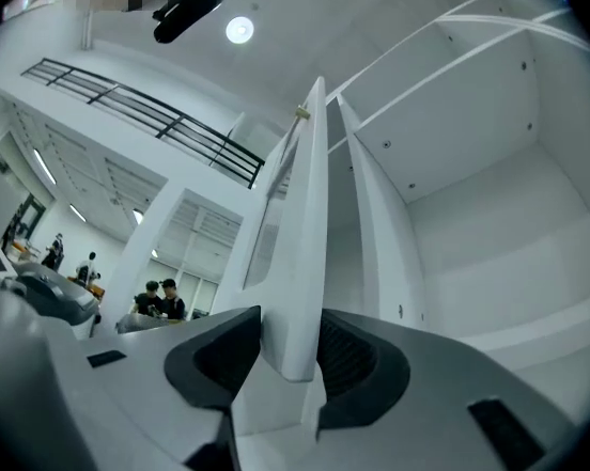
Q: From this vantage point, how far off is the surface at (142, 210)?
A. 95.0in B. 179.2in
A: A
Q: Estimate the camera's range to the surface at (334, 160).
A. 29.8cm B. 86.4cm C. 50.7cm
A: A
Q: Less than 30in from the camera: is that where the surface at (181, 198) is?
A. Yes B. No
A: B
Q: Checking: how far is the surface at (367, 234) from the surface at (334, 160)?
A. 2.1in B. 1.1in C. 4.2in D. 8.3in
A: D
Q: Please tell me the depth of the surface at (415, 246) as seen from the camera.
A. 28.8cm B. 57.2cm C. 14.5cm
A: A
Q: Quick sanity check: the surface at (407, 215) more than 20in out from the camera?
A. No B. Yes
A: A
